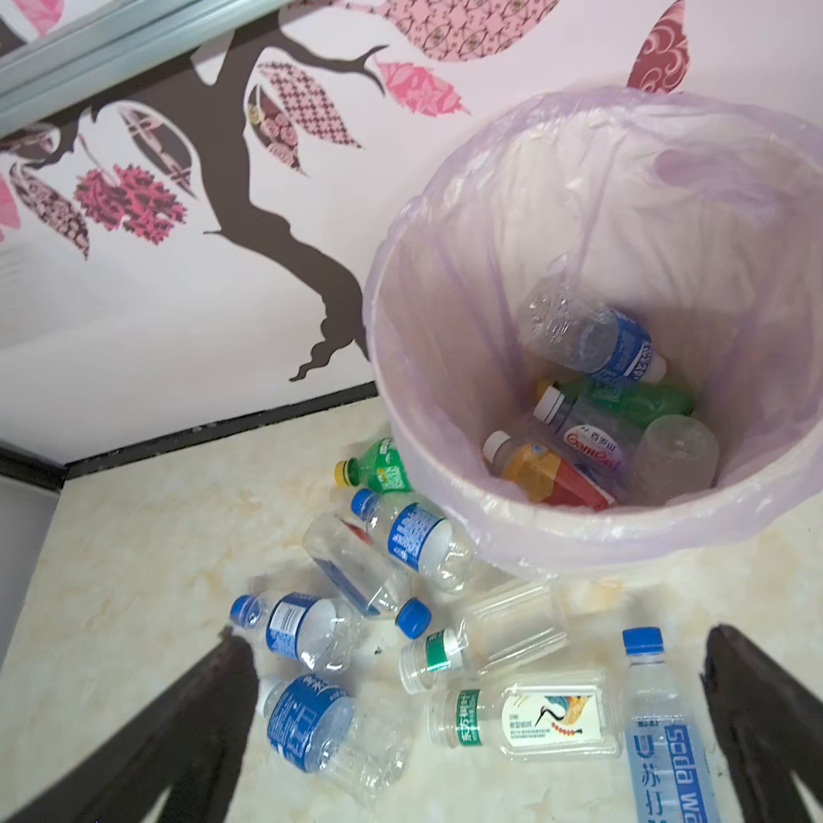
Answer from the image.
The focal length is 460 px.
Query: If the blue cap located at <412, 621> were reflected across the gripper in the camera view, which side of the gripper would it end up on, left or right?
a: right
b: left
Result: a
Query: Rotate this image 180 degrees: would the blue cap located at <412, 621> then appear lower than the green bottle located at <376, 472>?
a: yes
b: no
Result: b
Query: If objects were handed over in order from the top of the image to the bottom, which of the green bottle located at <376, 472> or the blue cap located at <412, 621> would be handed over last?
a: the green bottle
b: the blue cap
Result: b
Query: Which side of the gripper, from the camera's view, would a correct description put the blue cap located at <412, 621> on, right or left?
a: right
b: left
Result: b
